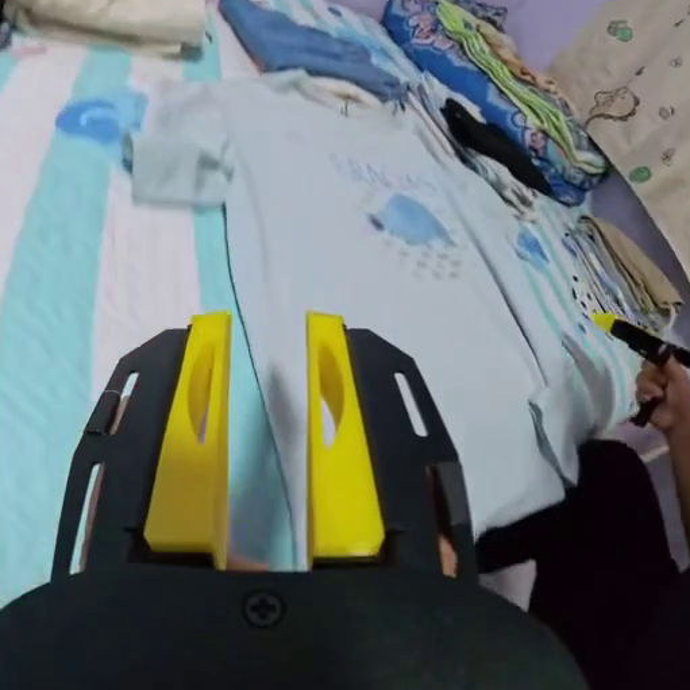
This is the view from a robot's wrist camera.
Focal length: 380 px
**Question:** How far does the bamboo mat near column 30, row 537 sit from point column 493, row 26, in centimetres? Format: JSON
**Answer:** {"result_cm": null}

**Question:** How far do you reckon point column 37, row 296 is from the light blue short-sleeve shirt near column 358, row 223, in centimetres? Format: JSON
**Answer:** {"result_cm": 38.8}

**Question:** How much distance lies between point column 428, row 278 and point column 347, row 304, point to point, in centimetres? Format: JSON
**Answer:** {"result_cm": 16.7}

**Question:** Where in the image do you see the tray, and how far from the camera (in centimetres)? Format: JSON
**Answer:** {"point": null, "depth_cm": null}

